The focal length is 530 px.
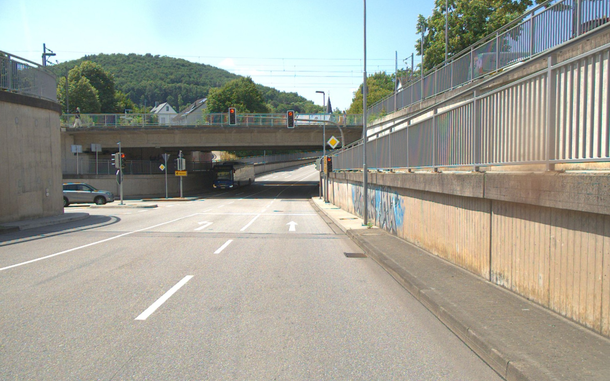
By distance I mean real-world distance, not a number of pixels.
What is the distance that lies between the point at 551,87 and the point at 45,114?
67.5 feet

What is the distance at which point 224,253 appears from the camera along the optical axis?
12.2m

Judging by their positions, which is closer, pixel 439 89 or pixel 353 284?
pixel 353 284

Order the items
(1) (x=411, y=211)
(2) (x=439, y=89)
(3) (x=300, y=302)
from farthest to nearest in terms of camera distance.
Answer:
(2) (x=439, y=89)
(1) (x=411, y=211)
(3) (x=300, y=302)

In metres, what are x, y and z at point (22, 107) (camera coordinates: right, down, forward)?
(-10.36, -2.89, 19.64)

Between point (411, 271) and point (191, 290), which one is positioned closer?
point (191, 290)

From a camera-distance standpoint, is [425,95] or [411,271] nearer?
[411,271]

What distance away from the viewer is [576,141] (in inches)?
218

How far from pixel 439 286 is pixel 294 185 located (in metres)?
65.4

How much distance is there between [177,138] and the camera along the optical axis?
5242cm

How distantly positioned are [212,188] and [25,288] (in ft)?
196

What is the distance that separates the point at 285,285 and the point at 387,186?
8.47 m

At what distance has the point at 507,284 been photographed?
7122mm

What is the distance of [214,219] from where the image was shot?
77.3 ft

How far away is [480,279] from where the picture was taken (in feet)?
25.6

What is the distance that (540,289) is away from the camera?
20.3 feet

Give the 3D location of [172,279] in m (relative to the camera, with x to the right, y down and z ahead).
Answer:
(-2.18, 1.38, 8.78)

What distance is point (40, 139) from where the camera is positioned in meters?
21.1

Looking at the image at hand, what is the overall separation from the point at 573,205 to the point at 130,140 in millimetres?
50485

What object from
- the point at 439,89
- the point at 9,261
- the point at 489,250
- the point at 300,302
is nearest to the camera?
the point at 300,302

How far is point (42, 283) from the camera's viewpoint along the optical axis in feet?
27.3

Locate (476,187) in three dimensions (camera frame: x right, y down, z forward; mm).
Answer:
(2537, -42, 7922)

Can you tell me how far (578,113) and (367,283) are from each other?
417 cm
